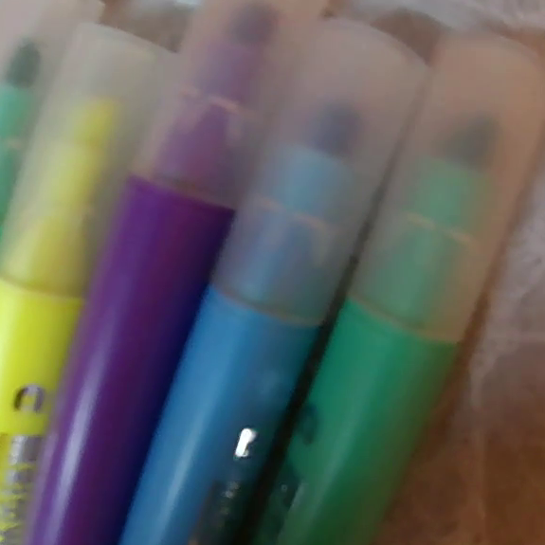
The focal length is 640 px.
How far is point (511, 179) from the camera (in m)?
0.075
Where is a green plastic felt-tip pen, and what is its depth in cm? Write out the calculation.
Pixel: (479, 135)
Edges: (303, 405), (414, 449)
Apparent size = sqrt((414 - 303)**2 + (449 - 405)**2) = 119 px
Actual size ~ 1.4 cm
Distance from the camera = focal length * actual size / apparent size = 640 * 1.4 / 119 = 7.5 cm
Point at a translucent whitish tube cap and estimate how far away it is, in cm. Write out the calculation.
Pixel: (331, 141)
Edges: (261, 145), (374, 193)
Apparent size = sqrt((374 - 261)**2 + (193 - 145)**2) = 123 px
Actual size ~ 1.5 cm
Distance from the camera = focal length * actual size / apparent size = 640 * 1.5 / 123 = 7.8 cm
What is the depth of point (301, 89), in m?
0.074
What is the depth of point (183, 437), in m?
0.077
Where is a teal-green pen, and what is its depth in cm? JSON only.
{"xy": [36, 17], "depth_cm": 8.0}
